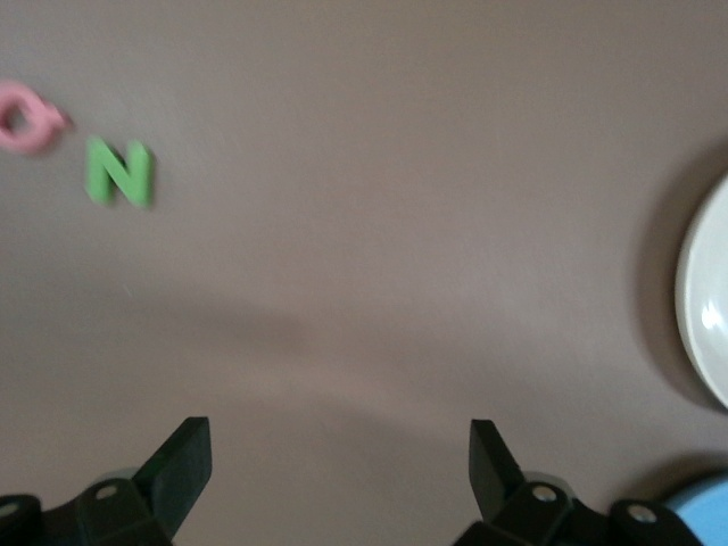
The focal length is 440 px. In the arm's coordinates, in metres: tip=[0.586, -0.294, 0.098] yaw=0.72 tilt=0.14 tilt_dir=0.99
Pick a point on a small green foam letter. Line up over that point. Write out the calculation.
Small green foam letter: at (107, 170)
Spot straight below the gripper: (328, 372)
Error right in the image ≈ -0.117 m
Error up in the image ≈ 0.118 m
Image right, in the arm's axes = (cos(yaw), sin(yaw)) = (cos(0.72), sin(0.72)) = (0.752, 0.659)
Image up, in the arm's axes = (-sin(yaw), cos(yaw)) = (-0.659, 0.752)
Move = error right · image right + error up · image up = -0.117 · (0.752, 0.659) + 0.118 · (-0.659, 0.752) = (-0.166, 0.012) m
New position = tip + move = (0.586, -0.294) + (-0.166, 0.012) = (0.420, -0.282) m
Length of the move = √((-0.166)² + 0.012²) = 0.166 m
Already lined up (within 0.02 m)? 0.166 ≥ 0.02, so no
